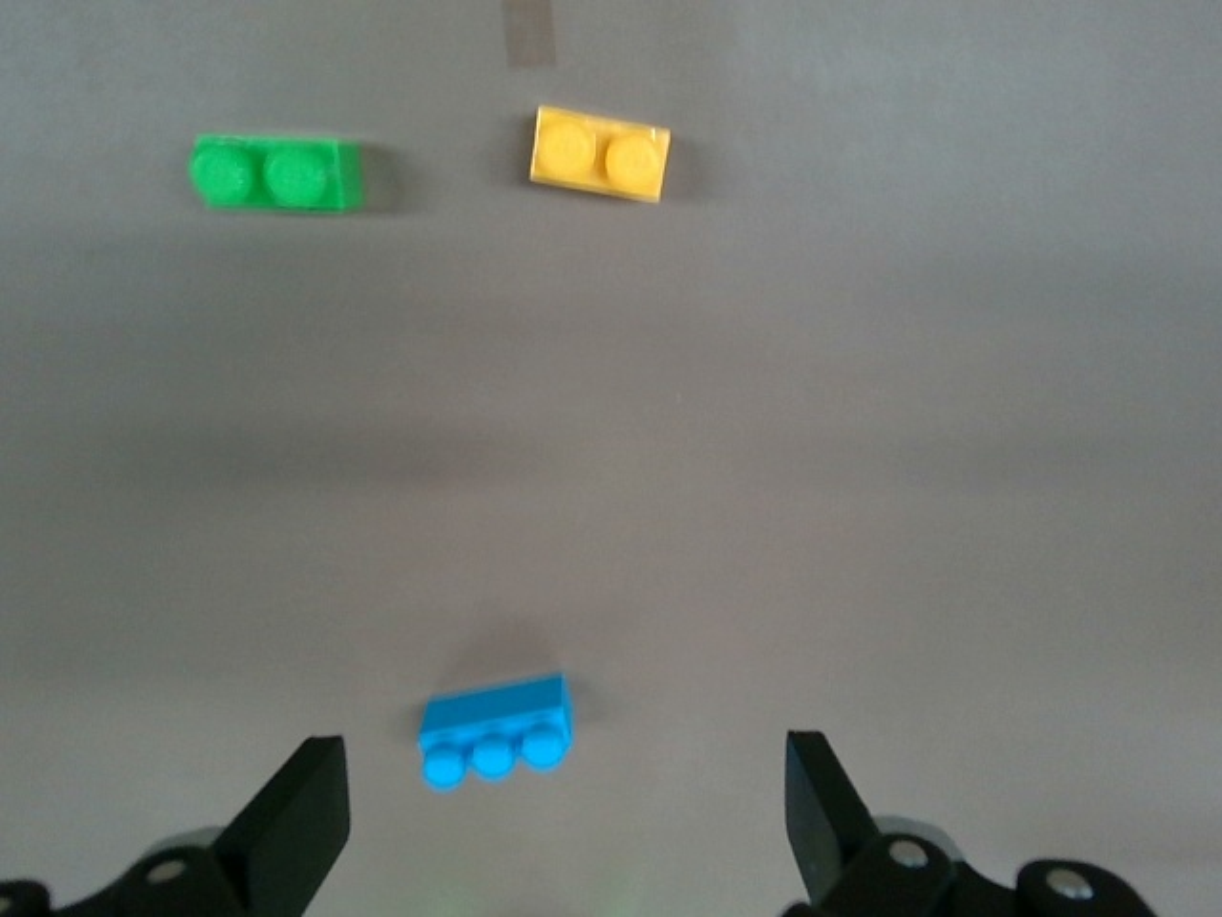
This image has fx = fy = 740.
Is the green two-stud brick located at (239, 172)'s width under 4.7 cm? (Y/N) Y.
